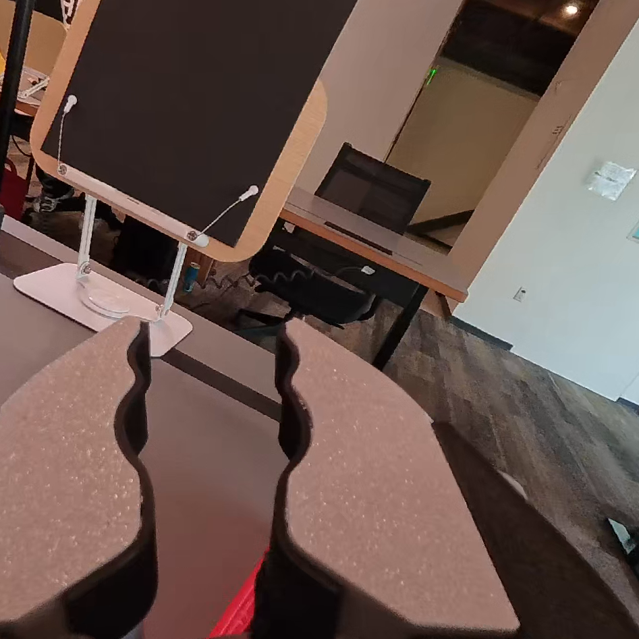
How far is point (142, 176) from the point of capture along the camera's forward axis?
0.652 meters

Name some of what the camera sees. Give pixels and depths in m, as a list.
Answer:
- white stand [104, 295]: 0.738 m

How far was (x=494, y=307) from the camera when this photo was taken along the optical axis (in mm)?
4972

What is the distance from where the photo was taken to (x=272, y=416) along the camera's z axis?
2.231 feet

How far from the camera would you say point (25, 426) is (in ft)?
0.269

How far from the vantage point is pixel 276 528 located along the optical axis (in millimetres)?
74

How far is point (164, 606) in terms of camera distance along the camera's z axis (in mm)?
359

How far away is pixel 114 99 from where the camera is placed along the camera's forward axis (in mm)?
653
